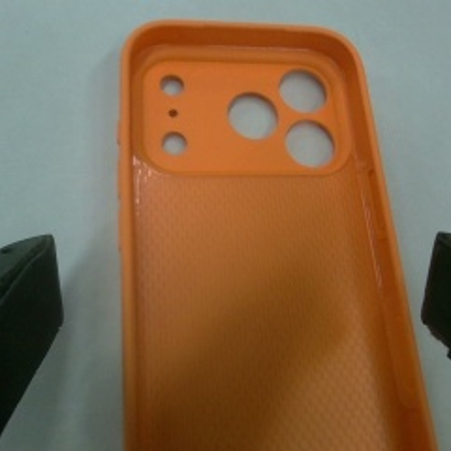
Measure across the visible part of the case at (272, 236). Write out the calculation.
Physical span: about 7.6 cm
Edge pixels: (121, 240), (393, 233)
Apparent span = sqrt((393 - 121)^2 + (240 - 233)^2) = 272 px
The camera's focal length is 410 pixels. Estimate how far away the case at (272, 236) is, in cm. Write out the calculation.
Distance = focal length * physical span / apparent span = 410 * 7.6 / 272 = 11.5 cm
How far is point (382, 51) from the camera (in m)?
0.15
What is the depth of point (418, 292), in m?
0.12
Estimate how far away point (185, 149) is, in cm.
12.5
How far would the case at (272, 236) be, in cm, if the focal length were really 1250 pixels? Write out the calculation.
Distance = focal length * physical span / apparent span = 1250 * 7.6 / 272 = 34.9 cm
